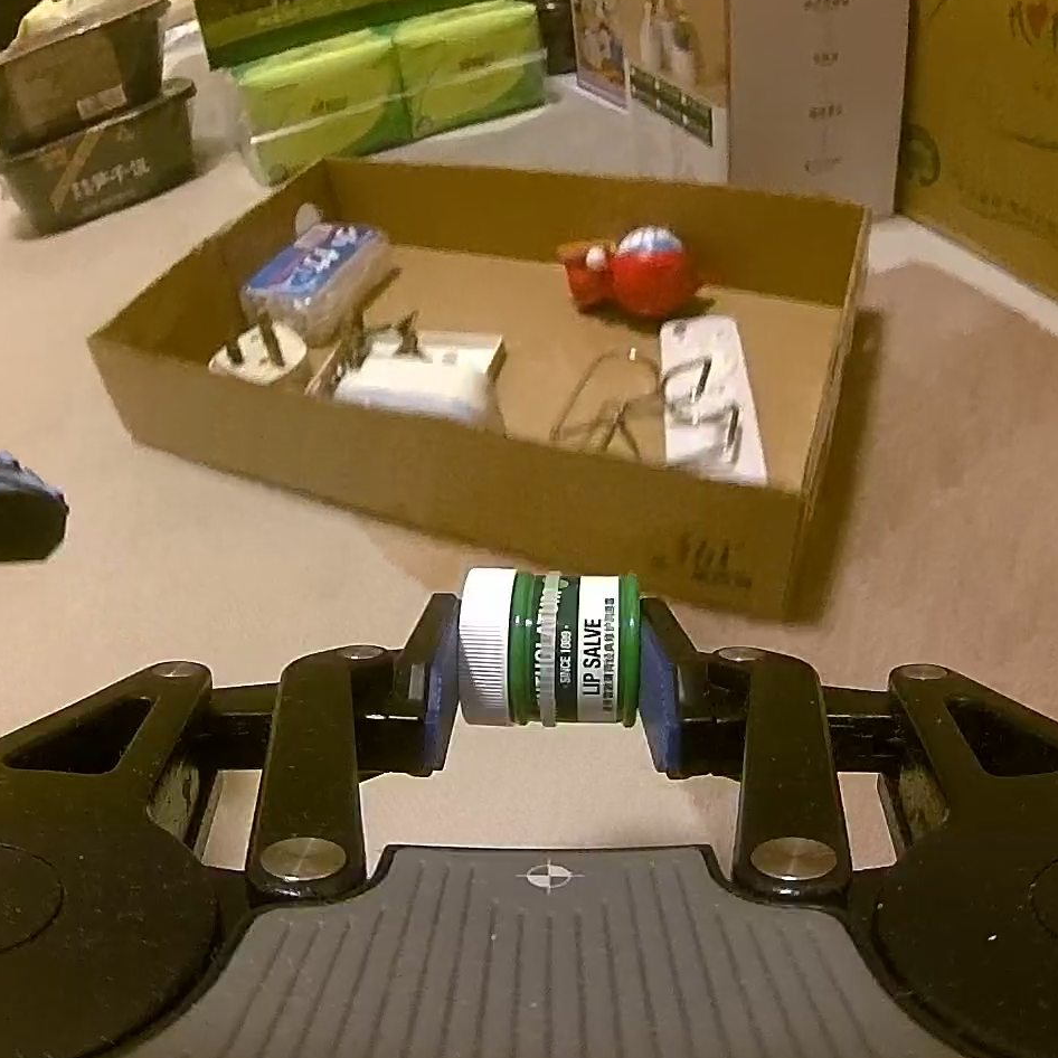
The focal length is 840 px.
Seen from the camera, the red toy lies at a depth of forty-one centimetres.
The red toy has a width of four centimetres.
The estimated depth of the small green lip salve jar from the camera is thirteen centimetres.
The red toy at (645, 271) and the small green lip salve jar at (546, 645) sit about thirty centimetres from each other.
